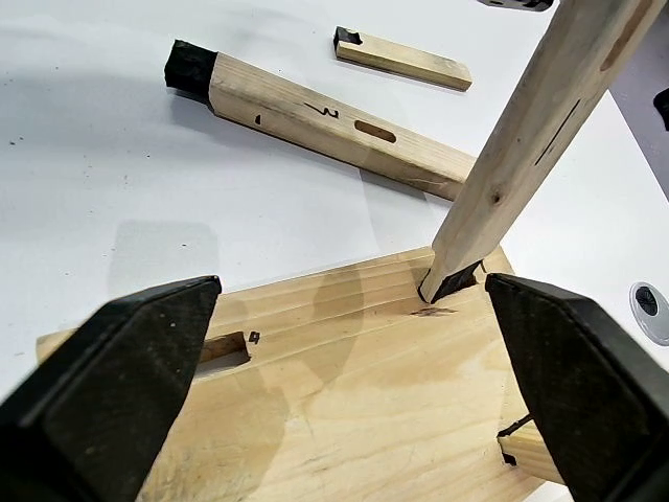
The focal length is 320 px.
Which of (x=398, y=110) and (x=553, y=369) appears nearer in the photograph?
(x=553, y=369)

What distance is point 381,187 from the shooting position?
0.237 meters

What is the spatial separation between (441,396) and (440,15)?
0.414 metres

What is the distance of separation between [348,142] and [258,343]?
0.482ft

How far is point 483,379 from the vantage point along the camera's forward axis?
0.174m

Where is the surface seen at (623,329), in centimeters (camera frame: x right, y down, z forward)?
(5.3, 1.2, 6.0)

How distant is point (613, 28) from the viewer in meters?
0.089

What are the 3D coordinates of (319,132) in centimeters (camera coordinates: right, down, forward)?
(-1.6, -9.1, 21.3)

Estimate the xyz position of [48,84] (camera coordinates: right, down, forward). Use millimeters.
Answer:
(-173, -108, 183)

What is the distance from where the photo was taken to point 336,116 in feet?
0.717

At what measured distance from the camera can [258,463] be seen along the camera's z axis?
127mm

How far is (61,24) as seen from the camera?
0.656 feet

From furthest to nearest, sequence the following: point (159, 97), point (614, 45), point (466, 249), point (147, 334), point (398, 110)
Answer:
1. point (398, 110)
2. point (159, 97)
3. point (466, 249)
4. point (614, 45)
5. point (147, 334)

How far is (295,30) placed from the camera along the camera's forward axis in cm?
27.1

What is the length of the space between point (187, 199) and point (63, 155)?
0.066 meters

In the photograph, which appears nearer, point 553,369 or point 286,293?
point 553,369

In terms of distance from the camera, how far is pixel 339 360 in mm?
153

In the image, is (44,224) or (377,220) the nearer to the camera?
(44,224)

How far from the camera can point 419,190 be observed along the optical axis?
0.248 metres

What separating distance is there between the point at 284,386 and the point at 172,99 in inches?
7.62

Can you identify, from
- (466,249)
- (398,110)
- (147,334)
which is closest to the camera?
(147,334)

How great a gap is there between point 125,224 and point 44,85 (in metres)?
0.104

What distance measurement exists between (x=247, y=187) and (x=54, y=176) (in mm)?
97
